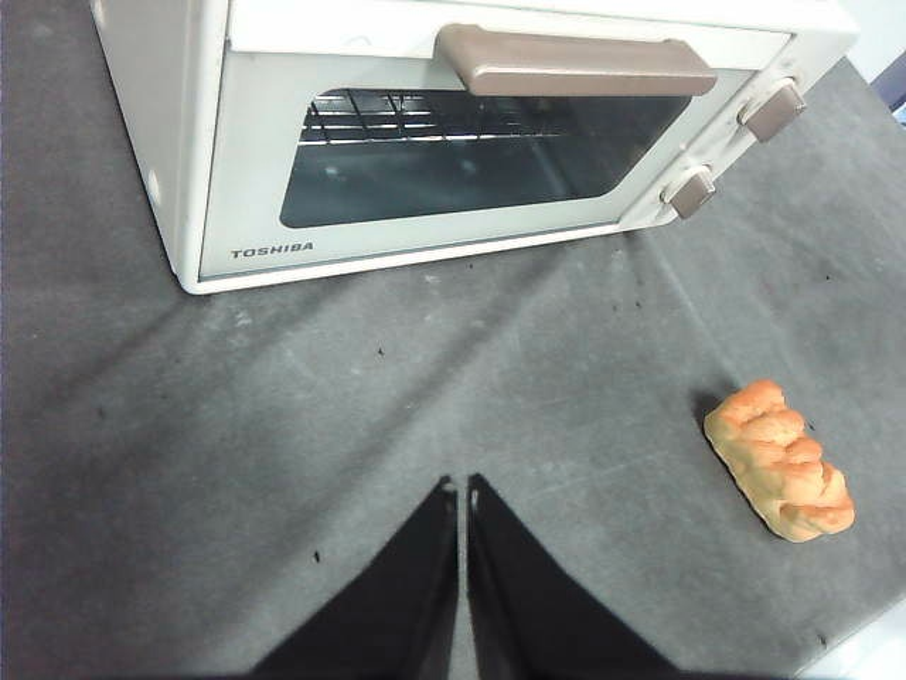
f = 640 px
Question: Side offset from my fingertips to the handle near column 499, row 64? (Unit: centimetres) Tell me briefly.
Answer: 1.2 cm to the right, roughly.

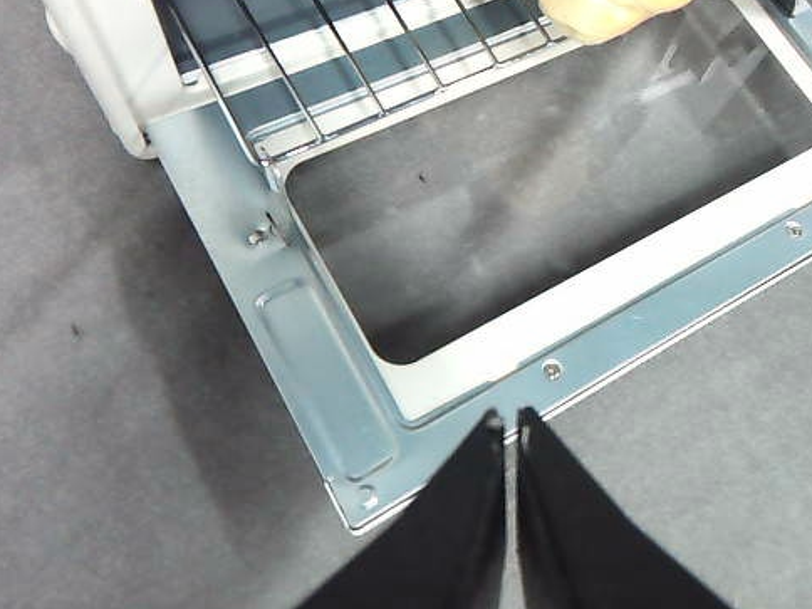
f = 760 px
Question: Side offset from my fingertips to the rack near column 329, row 62? (Unit: centimetres) Tell me briefly.
Answer: 7.2 cm to the left, roughly.

